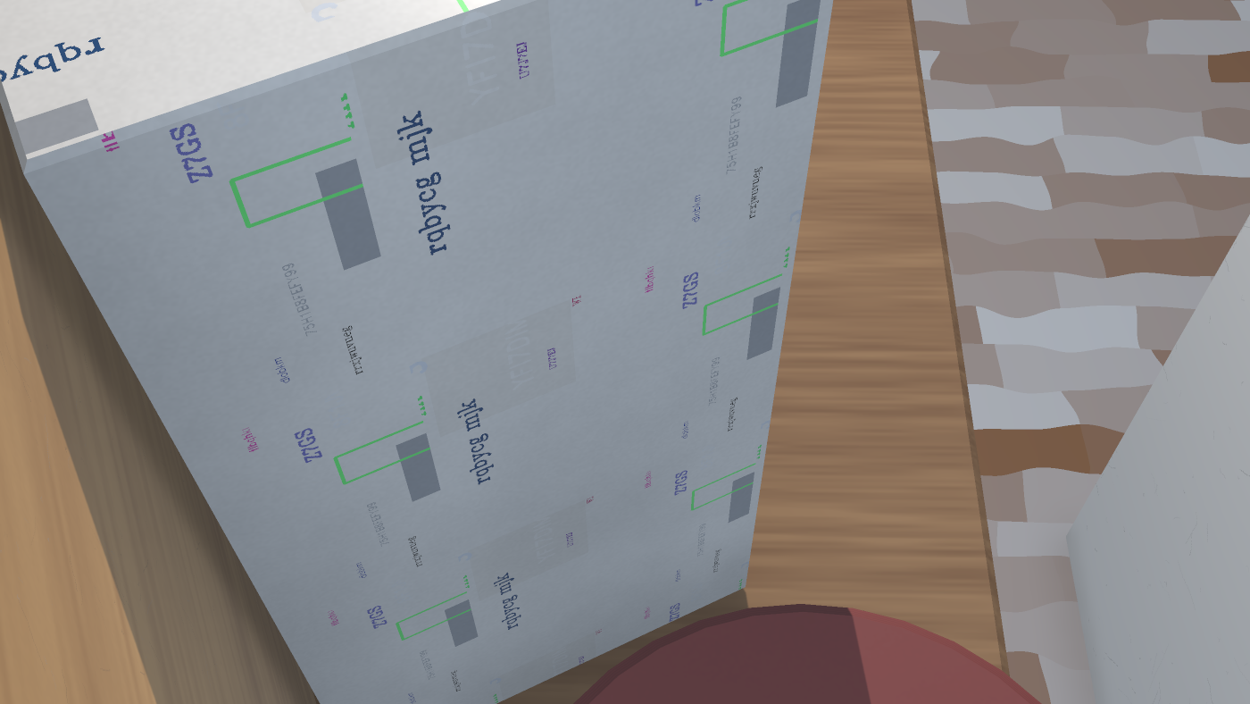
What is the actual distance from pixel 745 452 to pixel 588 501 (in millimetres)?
31

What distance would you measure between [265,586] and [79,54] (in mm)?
94

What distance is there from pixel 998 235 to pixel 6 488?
4.241ft

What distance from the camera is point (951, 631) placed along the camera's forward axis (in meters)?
0.29

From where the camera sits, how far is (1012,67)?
4.747 ft

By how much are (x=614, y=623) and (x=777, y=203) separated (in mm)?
119

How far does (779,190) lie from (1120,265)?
1204mm

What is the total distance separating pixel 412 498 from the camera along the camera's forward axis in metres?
0.20

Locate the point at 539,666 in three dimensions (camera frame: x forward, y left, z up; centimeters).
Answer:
(27.5, 1.7, -6.3)

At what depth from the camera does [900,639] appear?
0.588 feet

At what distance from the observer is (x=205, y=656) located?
0.535 ft

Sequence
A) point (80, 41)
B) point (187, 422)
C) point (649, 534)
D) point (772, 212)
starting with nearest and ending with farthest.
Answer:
1. point (80, 41)
2. point (187, 422)
3. point (772, 212)
4. point (649, 534)

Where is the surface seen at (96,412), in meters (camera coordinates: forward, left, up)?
(0.146, 0.056, -0.006)

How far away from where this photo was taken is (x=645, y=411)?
0.21m

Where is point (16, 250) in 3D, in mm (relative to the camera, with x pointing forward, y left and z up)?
(133, 59, 10)

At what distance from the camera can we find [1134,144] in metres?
1.39

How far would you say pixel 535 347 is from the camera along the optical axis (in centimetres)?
18.6

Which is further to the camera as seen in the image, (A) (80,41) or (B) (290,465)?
(B) (290,465)

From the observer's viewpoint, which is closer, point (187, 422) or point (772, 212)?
point (187, 422)

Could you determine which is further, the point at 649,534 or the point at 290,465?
the point at 649,534

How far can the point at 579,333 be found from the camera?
0.19 meters

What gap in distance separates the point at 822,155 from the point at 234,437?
225mm

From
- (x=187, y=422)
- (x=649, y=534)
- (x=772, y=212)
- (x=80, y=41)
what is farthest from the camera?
(x=649, y=534)
